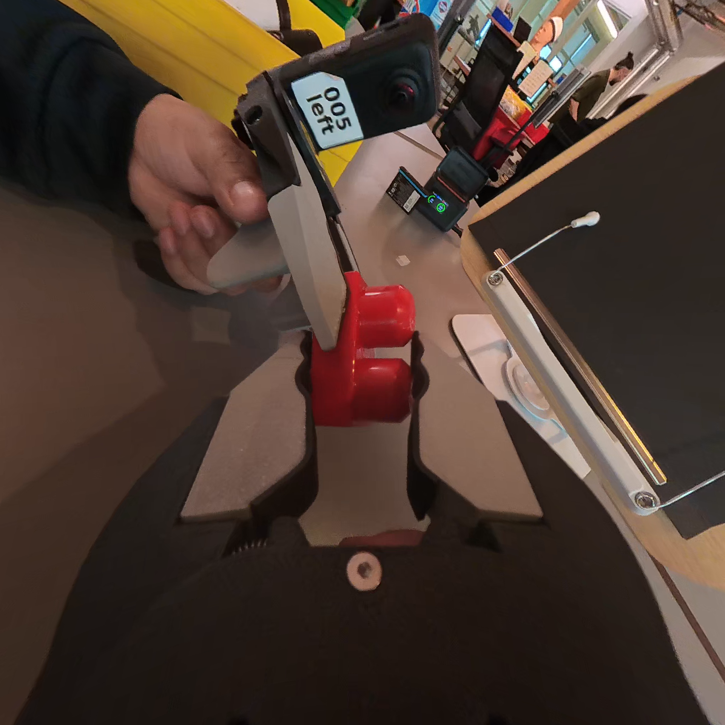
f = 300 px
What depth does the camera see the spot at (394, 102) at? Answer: ~174 mm
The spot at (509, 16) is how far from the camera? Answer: ~4129 mm
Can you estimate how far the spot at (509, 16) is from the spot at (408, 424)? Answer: ~6435 mm
